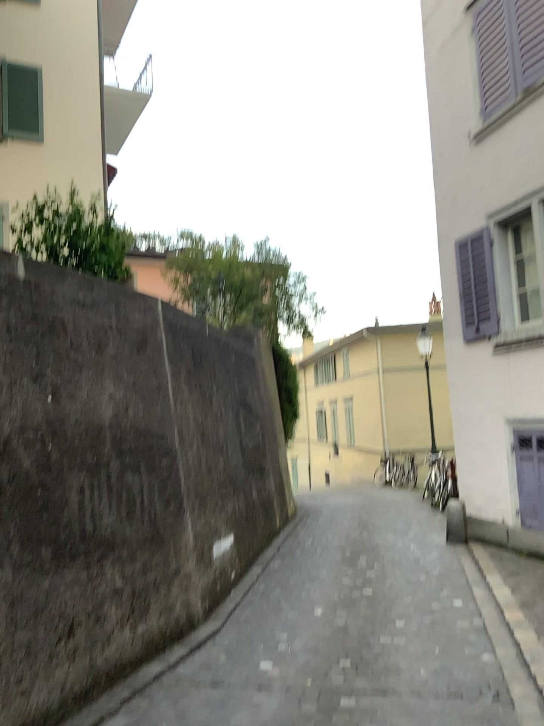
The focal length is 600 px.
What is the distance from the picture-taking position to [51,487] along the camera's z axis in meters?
3.54

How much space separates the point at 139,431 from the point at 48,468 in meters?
1.10

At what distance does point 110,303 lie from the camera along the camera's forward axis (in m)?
4.45

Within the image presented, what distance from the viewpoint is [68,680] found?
3381 mm

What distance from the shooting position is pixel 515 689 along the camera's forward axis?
361 cm

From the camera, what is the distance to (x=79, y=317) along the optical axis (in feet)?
13.5

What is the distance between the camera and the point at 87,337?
4172 millimetres

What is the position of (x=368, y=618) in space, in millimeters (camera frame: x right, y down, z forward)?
(762, 2059, 4832)

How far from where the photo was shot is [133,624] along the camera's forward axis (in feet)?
13.4

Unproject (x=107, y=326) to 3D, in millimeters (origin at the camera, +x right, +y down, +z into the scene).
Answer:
(-1208, -254, 4406)

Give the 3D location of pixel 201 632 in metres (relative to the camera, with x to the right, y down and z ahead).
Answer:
(-0.56, 2.13, 4.74)

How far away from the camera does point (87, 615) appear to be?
3.65 meters

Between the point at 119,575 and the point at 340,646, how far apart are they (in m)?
1.64

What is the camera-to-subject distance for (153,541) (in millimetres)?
4570
